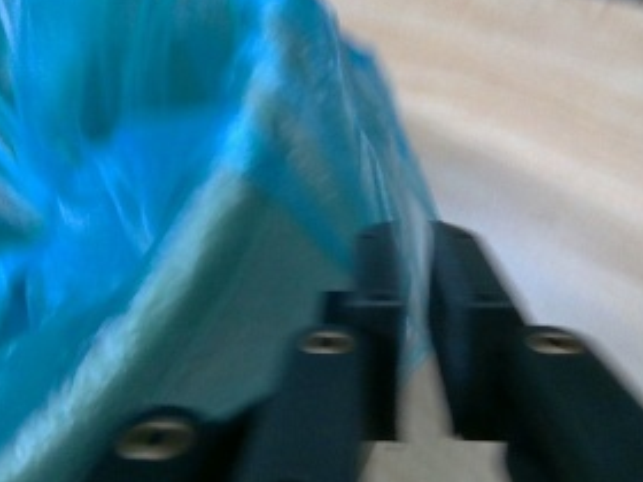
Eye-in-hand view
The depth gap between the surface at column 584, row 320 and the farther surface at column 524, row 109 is 8 cm.
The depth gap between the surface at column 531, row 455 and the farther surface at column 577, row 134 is 24 cm.
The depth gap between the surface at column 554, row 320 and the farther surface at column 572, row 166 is 4 cm.
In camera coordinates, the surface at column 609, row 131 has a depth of 29 cm.
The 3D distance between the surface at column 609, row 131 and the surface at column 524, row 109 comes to 6 cm.
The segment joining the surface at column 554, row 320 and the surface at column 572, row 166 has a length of 10 cm.
